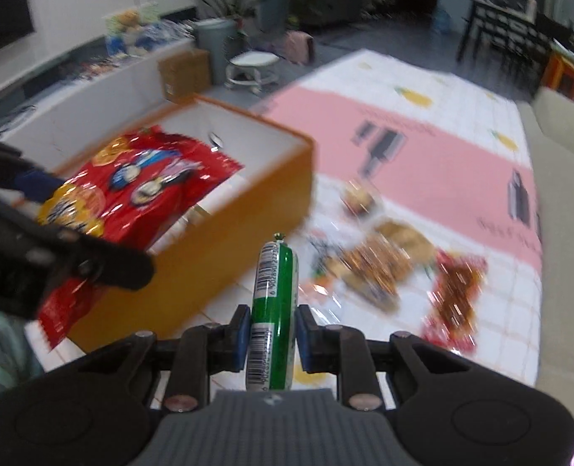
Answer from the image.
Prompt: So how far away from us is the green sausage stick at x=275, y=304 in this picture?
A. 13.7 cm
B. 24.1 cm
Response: A

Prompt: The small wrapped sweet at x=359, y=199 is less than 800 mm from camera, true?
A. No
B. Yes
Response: B

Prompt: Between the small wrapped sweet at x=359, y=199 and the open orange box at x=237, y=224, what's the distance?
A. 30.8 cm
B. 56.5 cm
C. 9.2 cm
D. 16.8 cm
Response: D

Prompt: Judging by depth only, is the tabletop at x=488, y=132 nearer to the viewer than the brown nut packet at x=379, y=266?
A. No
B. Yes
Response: A

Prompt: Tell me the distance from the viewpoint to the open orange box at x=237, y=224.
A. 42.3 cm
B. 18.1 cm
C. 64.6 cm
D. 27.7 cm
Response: D

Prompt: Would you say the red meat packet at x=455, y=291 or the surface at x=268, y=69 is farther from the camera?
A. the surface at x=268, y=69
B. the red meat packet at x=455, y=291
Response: A

